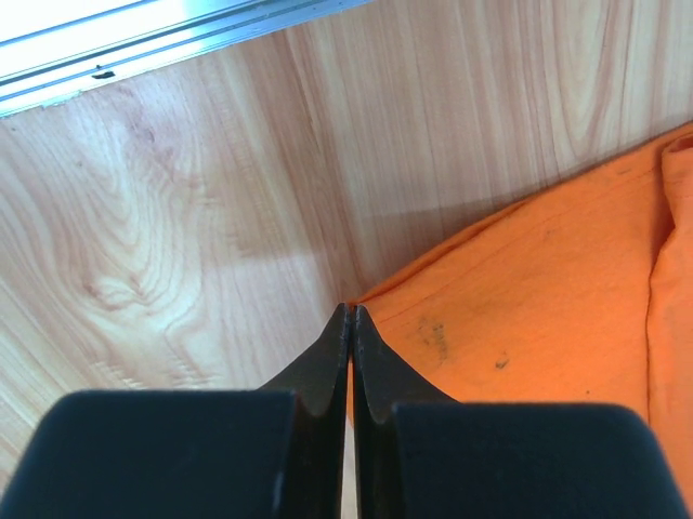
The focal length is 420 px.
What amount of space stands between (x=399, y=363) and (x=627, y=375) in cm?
20.2

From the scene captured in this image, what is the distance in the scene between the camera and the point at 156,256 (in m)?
0.159

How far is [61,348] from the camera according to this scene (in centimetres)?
16.5

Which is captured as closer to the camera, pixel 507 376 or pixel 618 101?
pixel 618 101

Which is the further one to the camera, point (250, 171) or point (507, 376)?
point (507, 376)

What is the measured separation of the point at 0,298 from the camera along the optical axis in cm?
15.2

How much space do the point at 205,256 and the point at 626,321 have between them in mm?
208

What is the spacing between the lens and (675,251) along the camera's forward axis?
202 mm

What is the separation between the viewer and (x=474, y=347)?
204 millimetres

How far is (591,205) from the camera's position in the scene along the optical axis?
18.9 centimetres

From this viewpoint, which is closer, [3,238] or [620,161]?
[3,238]

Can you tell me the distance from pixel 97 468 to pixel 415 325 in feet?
0.557

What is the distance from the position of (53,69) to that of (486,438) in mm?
165

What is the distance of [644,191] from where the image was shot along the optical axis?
19.1 cm

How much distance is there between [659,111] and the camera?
7.17 inches

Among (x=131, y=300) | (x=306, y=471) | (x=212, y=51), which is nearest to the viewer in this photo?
(x=306, y=471)

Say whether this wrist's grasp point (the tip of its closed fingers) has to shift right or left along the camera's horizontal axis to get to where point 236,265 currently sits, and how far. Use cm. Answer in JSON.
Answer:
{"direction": "left", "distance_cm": 4.5}

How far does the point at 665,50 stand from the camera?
0.171 metres

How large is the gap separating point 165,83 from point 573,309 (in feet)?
0.661

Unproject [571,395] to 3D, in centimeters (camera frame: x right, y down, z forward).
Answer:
(11.9, 7.3, 23.0)

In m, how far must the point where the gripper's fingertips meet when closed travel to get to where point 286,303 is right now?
0.041

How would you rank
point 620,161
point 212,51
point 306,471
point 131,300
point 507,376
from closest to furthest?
point 306,471 → point 212,51 → point 131,300 → point 620,161 → point 507,376

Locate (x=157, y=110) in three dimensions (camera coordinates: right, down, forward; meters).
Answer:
(-0.066, -0.051, 0.140)

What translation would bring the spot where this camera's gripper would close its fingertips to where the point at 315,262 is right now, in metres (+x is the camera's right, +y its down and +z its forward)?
(-0.015, -0.021, 0.026)

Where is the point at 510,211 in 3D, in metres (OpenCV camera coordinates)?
(0.068, -0.022, 0.183)

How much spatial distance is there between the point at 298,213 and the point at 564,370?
16.4 centimetres

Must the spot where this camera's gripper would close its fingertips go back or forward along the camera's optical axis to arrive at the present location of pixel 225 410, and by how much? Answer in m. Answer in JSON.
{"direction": "back", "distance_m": 0.116}
